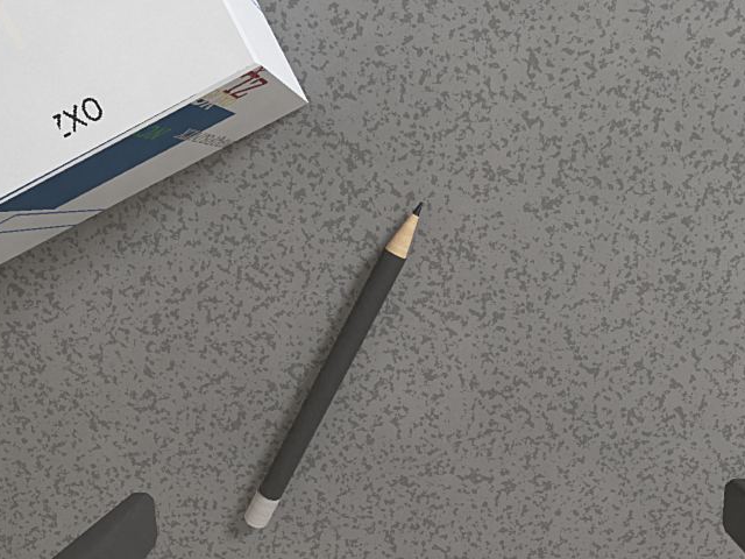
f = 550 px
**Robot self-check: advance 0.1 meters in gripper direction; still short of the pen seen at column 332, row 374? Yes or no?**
No

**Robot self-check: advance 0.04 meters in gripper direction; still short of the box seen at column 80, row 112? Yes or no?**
No

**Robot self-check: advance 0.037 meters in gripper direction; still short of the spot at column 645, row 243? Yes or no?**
Yes

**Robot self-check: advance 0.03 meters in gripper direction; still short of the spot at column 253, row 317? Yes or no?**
Yes

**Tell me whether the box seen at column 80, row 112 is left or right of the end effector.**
left

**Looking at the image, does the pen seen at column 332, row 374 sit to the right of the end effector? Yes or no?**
No

